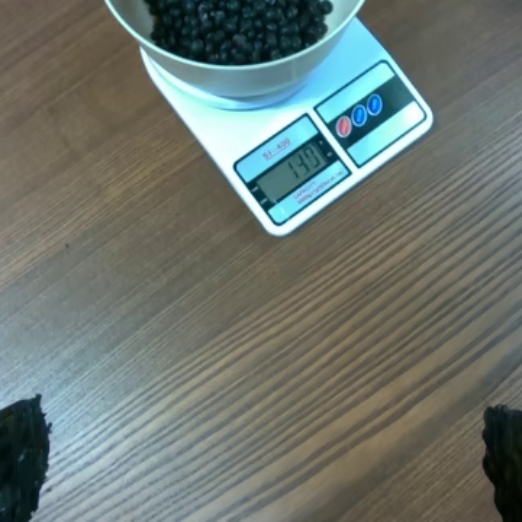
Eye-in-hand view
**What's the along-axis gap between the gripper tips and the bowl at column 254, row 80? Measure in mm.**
222 mm

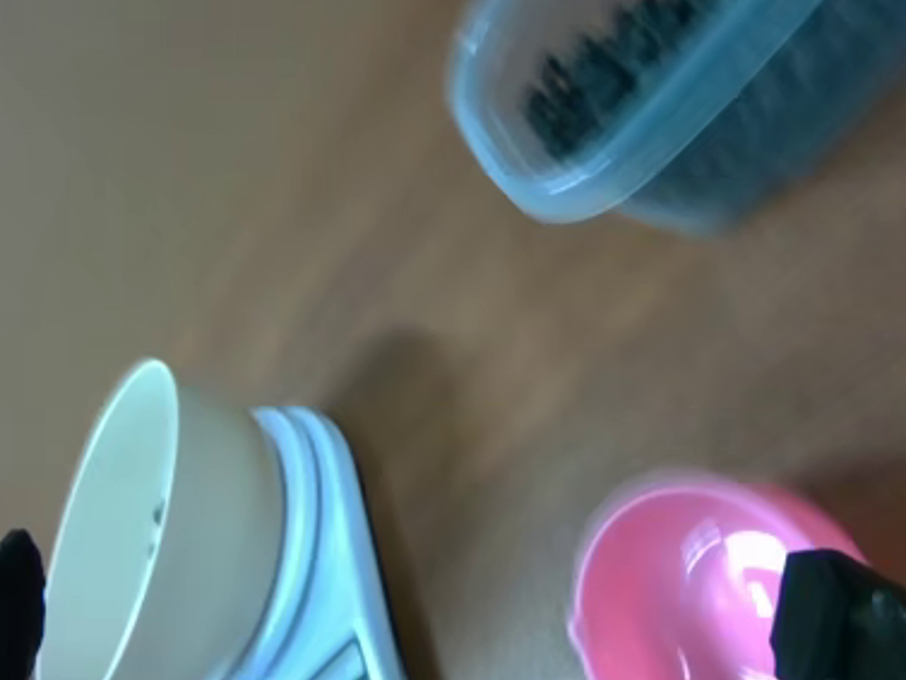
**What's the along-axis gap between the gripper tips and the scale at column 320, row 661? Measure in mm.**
157 mm

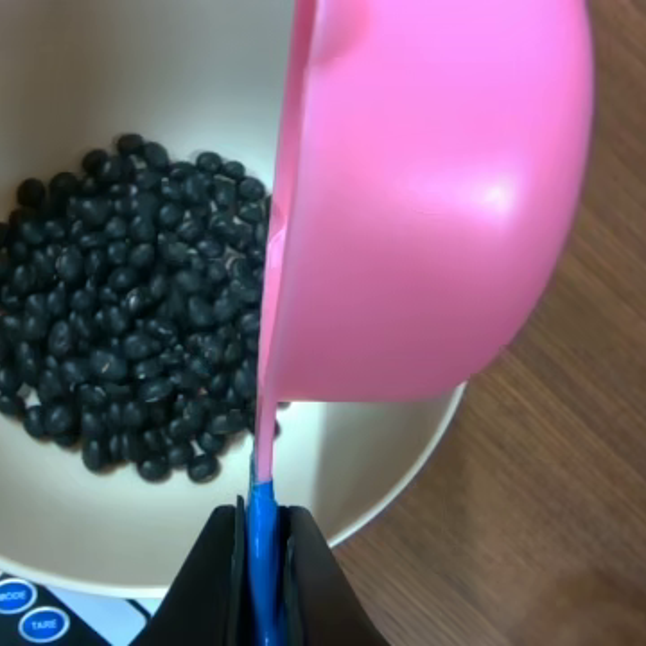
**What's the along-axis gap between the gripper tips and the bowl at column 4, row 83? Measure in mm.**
112 mm

